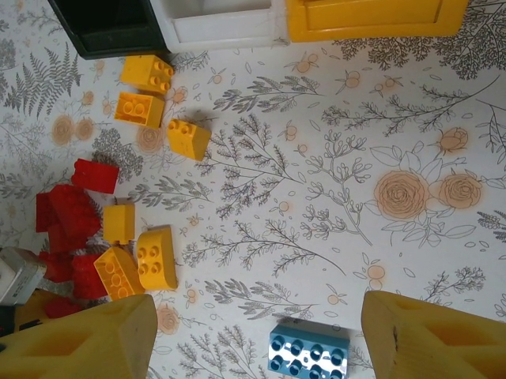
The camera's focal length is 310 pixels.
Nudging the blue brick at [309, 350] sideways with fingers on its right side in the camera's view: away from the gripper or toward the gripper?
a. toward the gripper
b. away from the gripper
a

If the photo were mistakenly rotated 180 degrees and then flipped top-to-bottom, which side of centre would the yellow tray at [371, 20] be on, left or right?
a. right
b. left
b

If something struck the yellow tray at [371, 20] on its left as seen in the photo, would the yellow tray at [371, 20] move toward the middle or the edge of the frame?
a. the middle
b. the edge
b

